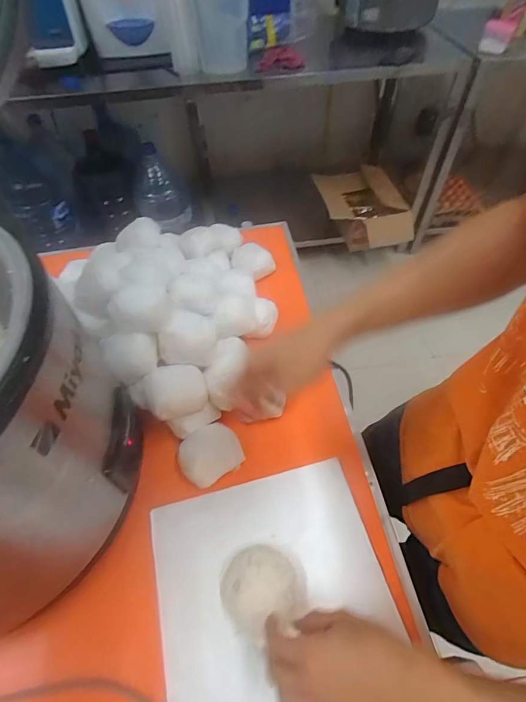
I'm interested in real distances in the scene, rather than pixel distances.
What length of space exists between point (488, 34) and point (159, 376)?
1772 mm

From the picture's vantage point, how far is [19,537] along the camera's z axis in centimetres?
39.0

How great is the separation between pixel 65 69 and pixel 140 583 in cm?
165.1

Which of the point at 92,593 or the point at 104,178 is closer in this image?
the point at 92,593

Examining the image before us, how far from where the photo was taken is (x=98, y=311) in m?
0.564

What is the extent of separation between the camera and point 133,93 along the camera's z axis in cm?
123.9

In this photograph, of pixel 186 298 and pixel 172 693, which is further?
pixel 186 298

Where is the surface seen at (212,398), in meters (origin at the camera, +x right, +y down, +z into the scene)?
(-0.076, 0.070, 0.547)

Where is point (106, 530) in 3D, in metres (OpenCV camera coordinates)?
(-0.190, 0.218, 0.446)

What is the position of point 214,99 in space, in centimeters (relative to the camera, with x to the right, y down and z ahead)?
(-18.2, -94.1, 138.2)

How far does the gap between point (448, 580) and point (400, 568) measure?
0.176ft

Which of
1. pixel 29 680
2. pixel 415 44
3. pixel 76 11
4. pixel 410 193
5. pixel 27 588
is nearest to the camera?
pixel 27 588

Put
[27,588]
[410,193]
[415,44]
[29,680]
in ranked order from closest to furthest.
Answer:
1. [27,588]
2. [29,680]
3. [415,44]
4. [410,193]

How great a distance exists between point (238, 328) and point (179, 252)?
7.60 inches

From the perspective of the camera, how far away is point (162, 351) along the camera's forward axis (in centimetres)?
53.1

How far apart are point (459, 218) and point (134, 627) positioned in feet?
6.846

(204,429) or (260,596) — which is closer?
(260,596)

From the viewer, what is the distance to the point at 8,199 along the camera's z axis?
5.243 feet

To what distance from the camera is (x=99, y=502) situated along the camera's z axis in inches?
17.33

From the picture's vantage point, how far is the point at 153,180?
1524 millimetres

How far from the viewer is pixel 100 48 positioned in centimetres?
142.4

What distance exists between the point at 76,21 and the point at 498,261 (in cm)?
164.2

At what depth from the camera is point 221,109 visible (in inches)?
58.89
